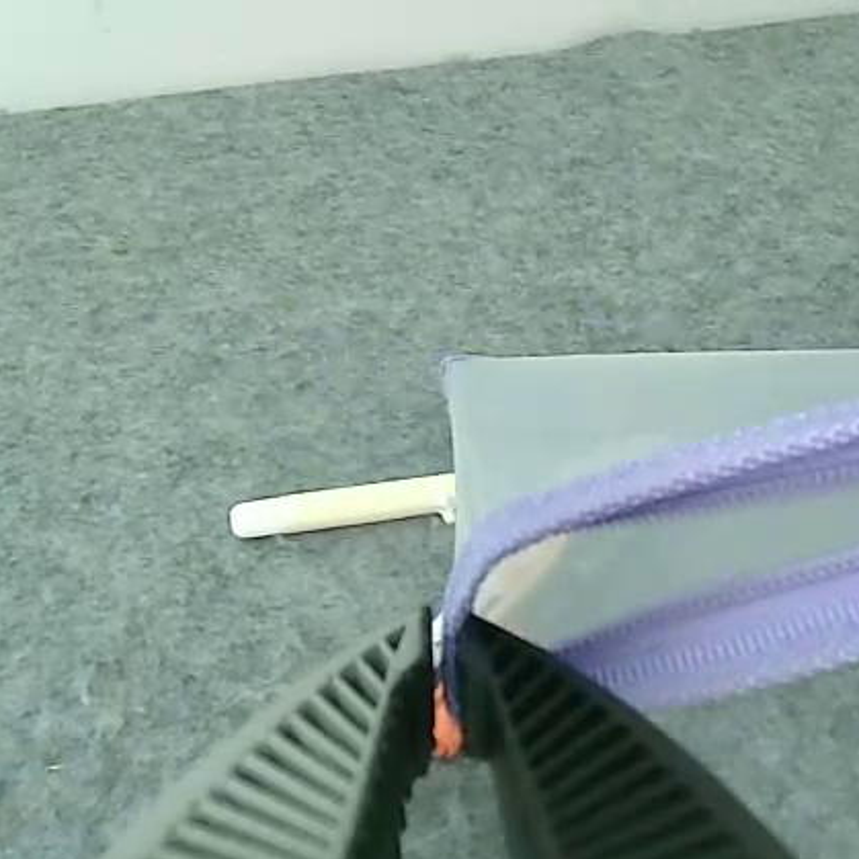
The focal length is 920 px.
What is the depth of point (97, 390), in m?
0.31
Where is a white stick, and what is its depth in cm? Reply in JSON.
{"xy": [341, 507], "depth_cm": 28.3}
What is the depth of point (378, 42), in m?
0.45
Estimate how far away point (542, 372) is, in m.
0.34
